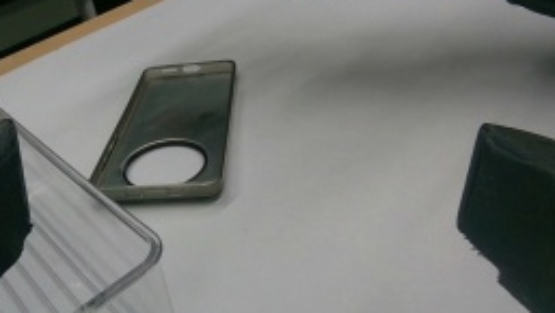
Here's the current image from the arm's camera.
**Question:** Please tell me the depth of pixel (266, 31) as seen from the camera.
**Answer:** 45.8 centimetres

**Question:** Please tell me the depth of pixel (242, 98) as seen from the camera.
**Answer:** 35.6 centimetres

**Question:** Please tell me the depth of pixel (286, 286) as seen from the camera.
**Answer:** 21.5 centimetres

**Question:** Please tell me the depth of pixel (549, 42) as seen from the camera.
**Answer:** 39.6 centimetres

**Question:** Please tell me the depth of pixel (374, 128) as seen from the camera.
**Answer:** 31.3 centimetres

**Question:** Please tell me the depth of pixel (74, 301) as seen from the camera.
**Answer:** 20.9 centimetres

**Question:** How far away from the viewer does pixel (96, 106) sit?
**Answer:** 36.1 centimetres

